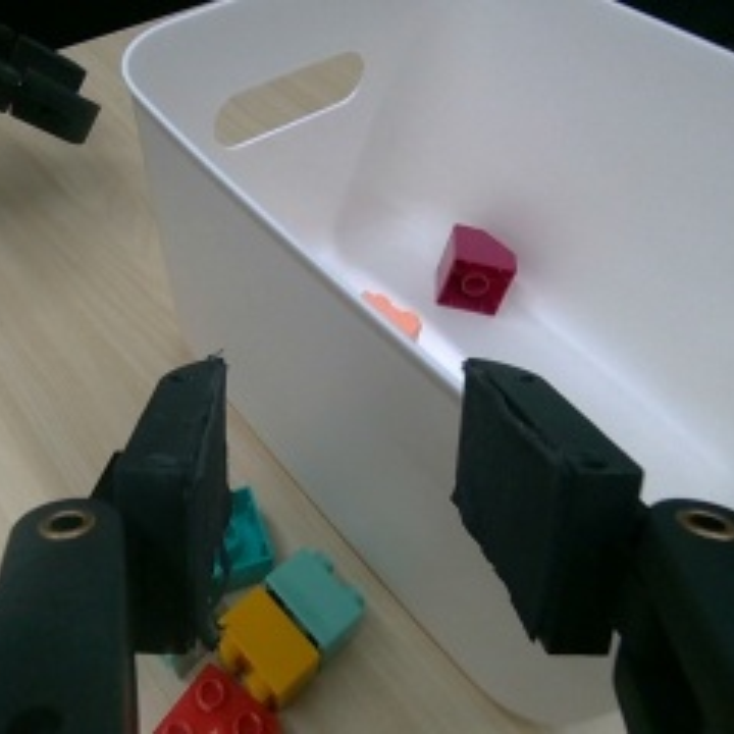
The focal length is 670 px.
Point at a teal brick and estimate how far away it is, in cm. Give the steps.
Position in the image: (316, 597)
Edge pixels: (288, 561), (347, 631)
Size in pixels = √((347 - 288)² + (631 - 561)²) = 92 px
True size ≈ 3.1 cm
Distance = focal length · true size / size in pixels = 670 · 3.1 / 92 = 22.6 cm
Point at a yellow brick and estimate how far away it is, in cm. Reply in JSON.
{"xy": [267, 643], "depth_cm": 21.9}
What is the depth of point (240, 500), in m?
0.264
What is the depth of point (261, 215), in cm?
17.2
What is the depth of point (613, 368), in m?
0.319
